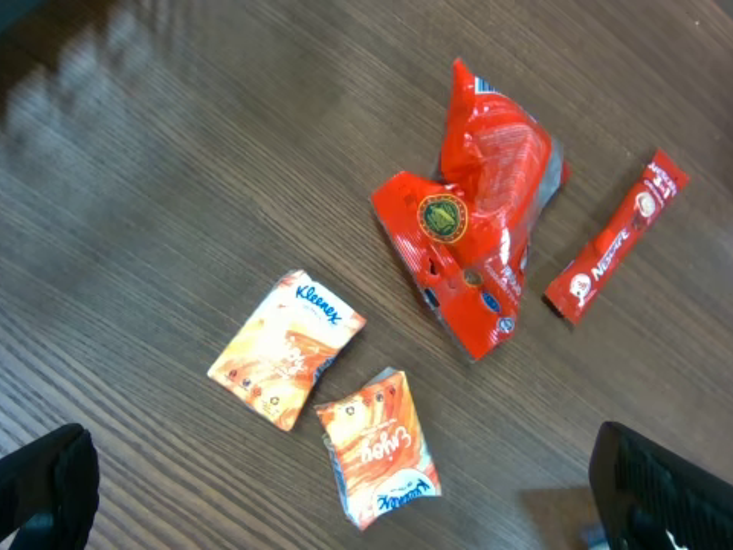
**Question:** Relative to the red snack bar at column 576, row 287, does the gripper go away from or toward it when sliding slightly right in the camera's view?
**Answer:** toward

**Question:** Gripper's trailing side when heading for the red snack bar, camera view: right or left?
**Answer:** left

